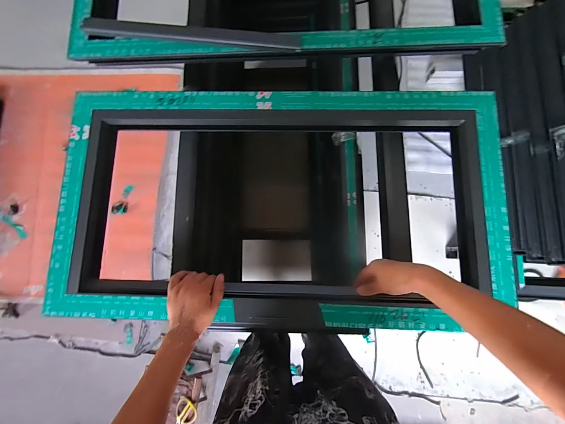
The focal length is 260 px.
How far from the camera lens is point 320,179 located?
110.8 centimetres

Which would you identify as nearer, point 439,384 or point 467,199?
point 467,199

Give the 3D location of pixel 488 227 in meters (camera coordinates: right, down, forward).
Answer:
(0.404, 0.031, 0.505)

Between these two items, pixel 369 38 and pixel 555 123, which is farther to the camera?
pixel 555 123

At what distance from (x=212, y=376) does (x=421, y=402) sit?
1.02 meters

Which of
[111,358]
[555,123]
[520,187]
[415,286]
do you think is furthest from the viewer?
[111,358]

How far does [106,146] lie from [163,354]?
45.7cm

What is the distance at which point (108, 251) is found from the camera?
4.519ft

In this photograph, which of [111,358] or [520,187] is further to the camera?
[111,358]

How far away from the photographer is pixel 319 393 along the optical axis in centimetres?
45.9

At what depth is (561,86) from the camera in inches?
34.23

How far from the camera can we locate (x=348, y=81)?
28.14 inches

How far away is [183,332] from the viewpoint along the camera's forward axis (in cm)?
43.7

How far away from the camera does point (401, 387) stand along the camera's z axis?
1259 mm

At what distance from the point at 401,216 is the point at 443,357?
1.12 metres

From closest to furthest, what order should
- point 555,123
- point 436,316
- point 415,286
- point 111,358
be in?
point 415,286 < point 436,316 < point 555,123 < point 111,358

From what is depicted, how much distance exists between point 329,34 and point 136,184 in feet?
4.27

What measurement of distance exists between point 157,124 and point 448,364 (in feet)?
5.34

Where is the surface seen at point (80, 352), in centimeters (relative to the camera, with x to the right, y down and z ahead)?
(-106.1, 73.8, 135.0)

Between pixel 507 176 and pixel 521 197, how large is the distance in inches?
4.31

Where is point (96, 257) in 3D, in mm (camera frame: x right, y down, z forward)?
(-404, 99, 559)

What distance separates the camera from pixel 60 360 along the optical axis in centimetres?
135.6

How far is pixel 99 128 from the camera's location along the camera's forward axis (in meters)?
0.56
